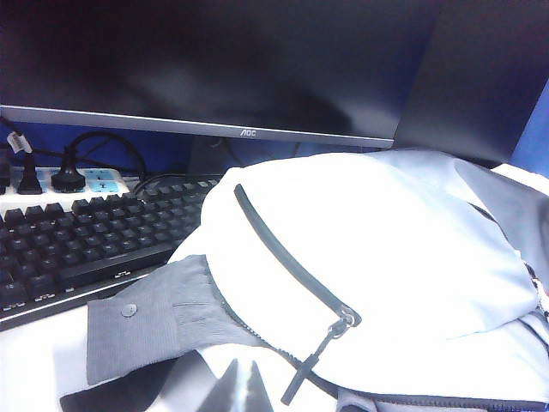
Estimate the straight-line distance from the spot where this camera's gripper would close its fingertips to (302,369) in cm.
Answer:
20.2

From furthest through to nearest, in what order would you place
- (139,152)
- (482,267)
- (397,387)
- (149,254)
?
1. (139,152)
2. (149,254)
3. (482,267)
4. (397,387)

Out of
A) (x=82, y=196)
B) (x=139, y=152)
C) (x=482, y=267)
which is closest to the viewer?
(x=482, y=267)

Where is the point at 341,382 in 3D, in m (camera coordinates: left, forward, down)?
(-0.043, 0.283, 0.127)

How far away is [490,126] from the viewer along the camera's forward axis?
785 mm

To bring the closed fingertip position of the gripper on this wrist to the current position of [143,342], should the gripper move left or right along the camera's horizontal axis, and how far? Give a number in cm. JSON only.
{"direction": "left", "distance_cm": 9.0}

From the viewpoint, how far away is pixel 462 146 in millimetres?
775

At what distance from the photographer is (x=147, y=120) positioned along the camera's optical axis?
0.46 metres

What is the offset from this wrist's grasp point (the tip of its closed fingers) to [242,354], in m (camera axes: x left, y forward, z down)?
(0.020, 0.191, 0.070)

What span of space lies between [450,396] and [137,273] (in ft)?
1.00

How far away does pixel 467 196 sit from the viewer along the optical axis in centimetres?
40.2

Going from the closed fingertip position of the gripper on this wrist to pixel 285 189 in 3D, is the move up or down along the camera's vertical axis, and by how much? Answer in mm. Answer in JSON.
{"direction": "up", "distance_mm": 55}

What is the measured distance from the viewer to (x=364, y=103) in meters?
0.63

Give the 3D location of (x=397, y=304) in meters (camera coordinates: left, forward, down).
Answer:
(-0.089, 0.300, 0.075)

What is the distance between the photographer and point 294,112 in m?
0.57

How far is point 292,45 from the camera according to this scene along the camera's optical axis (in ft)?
1.69

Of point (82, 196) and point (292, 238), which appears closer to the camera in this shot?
point (292, 238)

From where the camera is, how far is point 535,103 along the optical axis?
0.81 meters

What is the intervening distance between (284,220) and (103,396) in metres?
0.20

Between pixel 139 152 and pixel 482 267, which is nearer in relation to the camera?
pixel 482 267

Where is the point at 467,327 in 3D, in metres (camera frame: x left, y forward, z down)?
(-0.146, 0.308, 0.095)

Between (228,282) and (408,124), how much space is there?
494 mm

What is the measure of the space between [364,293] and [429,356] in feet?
0.21

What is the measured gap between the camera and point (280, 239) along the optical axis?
319mm

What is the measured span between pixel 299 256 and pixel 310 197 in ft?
0.26

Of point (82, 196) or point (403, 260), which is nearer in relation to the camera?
point (403, 260)

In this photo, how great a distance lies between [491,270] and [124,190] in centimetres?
44.8
